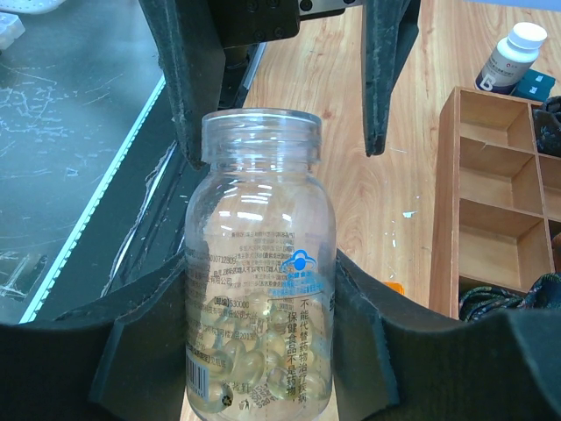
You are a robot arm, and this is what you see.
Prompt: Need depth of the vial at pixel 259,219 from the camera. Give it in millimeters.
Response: About 92 mm from the camera.

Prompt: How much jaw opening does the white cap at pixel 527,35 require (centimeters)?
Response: Somewhere near 3.8 cm.

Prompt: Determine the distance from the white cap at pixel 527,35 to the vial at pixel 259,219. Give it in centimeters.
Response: The distance is about 49.4 cm.

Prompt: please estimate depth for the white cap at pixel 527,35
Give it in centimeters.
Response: Approximately 41.3 cm.

